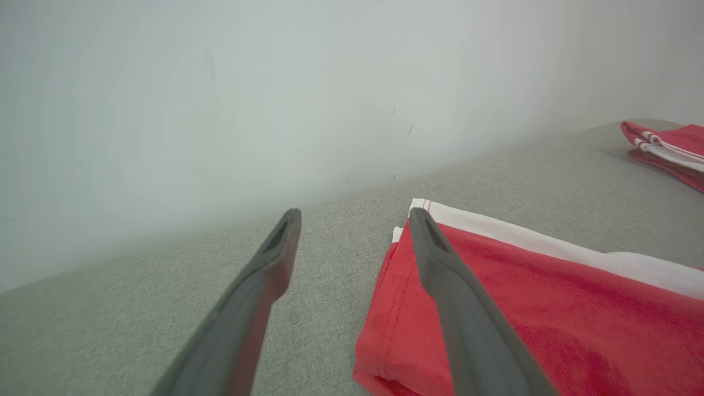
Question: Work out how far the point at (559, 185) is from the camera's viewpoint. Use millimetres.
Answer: 329 mm

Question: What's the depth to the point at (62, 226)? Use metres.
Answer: 0.362 m

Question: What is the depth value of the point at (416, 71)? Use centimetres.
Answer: 39.6 cm

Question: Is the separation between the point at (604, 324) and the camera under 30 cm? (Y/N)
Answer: Y

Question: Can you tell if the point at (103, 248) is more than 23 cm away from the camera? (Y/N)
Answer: Y

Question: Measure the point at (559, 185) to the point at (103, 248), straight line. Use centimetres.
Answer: 65.5 cm

